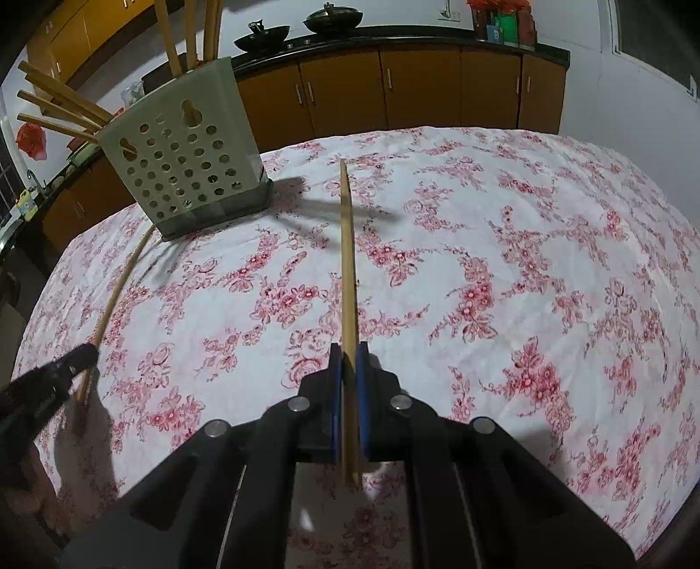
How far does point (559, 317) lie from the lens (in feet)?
0.398

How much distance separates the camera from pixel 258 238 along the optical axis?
0.203m

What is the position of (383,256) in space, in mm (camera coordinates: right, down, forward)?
(23, -19, 171)

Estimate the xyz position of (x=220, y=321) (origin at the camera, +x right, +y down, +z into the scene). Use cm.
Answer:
(-8.2, 2.3, 15.8)

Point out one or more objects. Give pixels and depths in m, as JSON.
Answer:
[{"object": "pale green holder", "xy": [183, 158], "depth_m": 0.173}, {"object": "cloth", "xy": [502, 272], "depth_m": 0.149}]

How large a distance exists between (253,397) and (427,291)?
0.112 meters

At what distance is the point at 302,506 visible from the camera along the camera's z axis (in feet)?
0.289

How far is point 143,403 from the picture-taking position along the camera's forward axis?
0.125 m

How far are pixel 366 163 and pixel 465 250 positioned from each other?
14.9cm

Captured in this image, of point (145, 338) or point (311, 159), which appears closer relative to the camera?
point (145, 338)

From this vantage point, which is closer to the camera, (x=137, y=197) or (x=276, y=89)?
(x=137, y=197)

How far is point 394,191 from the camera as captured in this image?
218 mm

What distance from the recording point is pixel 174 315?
0.166m

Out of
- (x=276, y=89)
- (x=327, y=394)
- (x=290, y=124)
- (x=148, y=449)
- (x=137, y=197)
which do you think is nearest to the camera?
(x=327, y=394)

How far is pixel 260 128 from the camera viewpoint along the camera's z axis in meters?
1.140

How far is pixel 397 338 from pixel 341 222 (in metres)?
0.101

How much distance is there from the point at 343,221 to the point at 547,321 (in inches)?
6.07

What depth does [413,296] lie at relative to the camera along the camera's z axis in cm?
14.9
